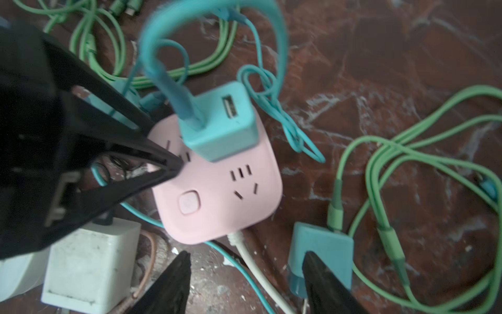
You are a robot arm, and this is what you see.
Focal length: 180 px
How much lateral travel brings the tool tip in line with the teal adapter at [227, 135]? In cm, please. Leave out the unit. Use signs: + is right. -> -0.8
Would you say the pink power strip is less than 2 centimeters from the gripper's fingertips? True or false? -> False.
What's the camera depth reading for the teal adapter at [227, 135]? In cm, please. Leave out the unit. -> 9.3
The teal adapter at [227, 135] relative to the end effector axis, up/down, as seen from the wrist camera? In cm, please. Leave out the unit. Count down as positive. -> -5.5
